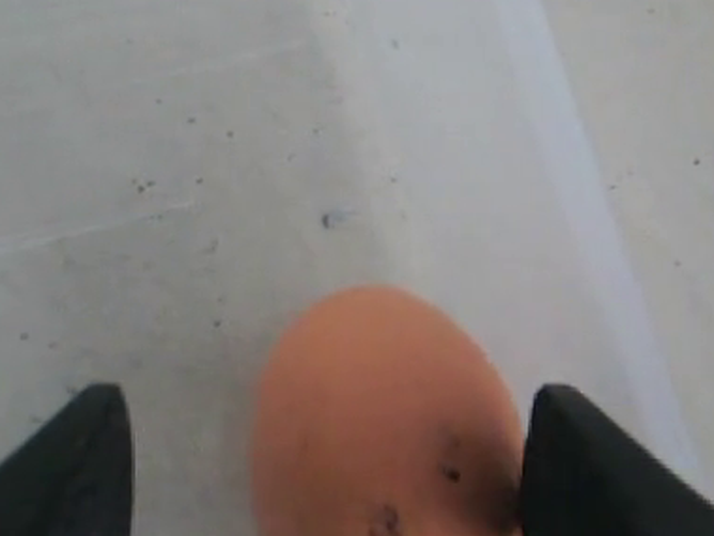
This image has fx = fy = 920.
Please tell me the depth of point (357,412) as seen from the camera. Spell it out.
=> five inches
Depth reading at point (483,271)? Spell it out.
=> seven inches
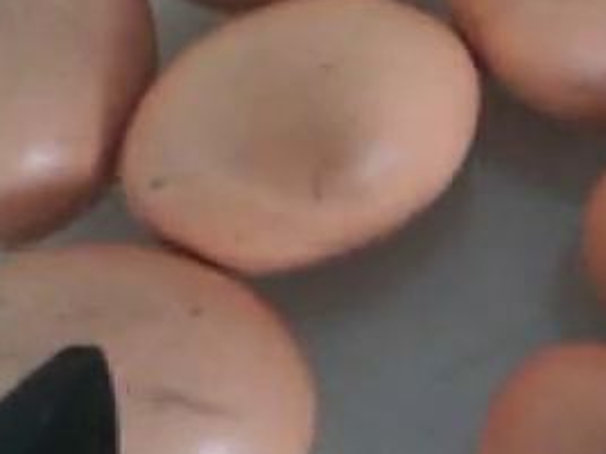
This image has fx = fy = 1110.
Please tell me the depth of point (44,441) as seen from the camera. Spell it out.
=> four inches
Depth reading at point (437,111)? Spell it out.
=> six inches
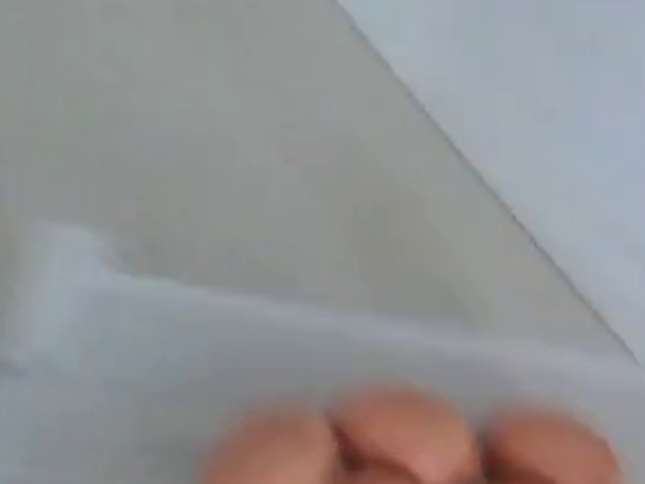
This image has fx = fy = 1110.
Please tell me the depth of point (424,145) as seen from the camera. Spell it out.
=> twenty-three inches
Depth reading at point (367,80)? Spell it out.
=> twenty-four inches
